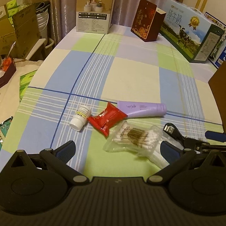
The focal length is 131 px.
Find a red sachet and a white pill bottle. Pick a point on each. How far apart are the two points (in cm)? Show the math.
Red sachet: at (107, 119), depth: about 24.2 cm
White pill bottle: at (80, 117), depth: about 23.6 cm
Difference across the image: about 5.0 cm
Depth difference = 24.2 - 23.6 = 0.6 cm
Straight-line distance = sqrt(difference across the image^2 + depth difference^2) = sqrt(5.0^2 + 0.6^2) = 5.0 cm
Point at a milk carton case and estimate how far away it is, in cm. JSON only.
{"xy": [187, 32], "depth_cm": 40.1}
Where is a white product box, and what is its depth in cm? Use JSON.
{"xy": [93, 15], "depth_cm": 37.6}
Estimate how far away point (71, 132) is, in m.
0.241
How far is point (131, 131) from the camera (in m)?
0.218
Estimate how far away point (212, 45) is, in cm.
38.5
